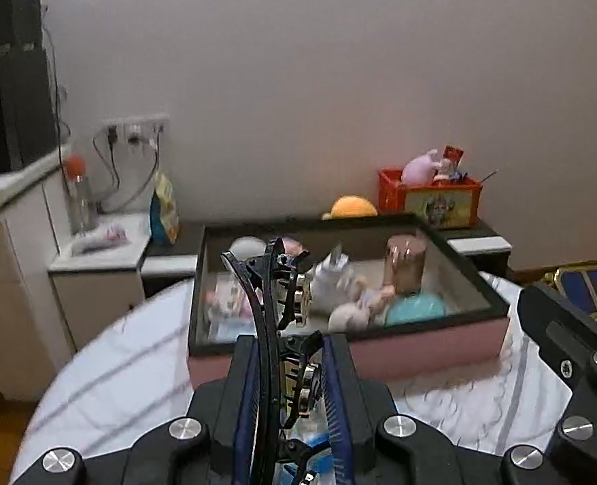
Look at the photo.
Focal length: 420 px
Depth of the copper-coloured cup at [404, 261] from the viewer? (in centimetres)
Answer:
44 centimetres
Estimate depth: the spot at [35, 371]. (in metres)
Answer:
1.07 metres
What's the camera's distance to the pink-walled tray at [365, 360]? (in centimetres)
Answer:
33 centimetres
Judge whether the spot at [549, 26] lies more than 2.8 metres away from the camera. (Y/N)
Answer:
N
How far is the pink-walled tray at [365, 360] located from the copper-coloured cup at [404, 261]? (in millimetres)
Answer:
151 millimetres
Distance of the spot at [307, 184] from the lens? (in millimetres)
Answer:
1486 millimetres
